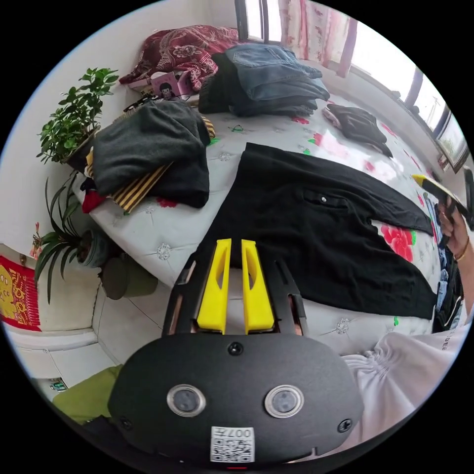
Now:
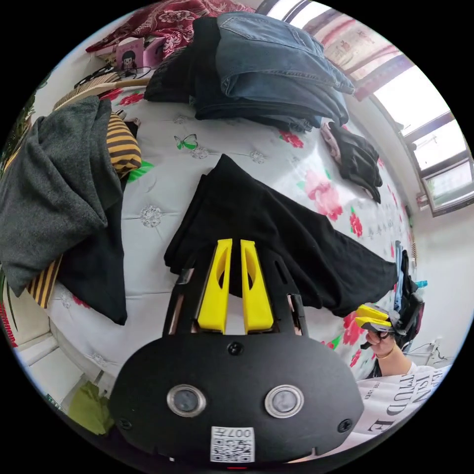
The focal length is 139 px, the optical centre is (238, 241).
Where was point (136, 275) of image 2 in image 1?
[216, 181]
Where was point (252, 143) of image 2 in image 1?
[273, 124]
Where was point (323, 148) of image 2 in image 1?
[326, 122]
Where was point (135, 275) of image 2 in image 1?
[215, 181]
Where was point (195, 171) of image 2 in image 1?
[245, 139]
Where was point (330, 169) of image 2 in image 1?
[335, 134]
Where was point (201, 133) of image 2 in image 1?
[243, 123]
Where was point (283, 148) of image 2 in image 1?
[295, 125]
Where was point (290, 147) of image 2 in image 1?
[300, 124]
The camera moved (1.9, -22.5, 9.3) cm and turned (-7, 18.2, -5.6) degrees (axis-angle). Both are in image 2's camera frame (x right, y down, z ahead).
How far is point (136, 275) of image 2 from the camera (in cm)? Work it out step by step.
Same point in image 1: (216, 181)
Lens distortion: too large to triangulate
Depth by eye ≈ 15.7 cm
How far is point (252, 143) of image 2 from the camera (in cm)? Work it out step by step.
Same point in image 1: (273, 124)
Lens distortion: too large to triangulate
Depth by eye ≈ 25.4 cm
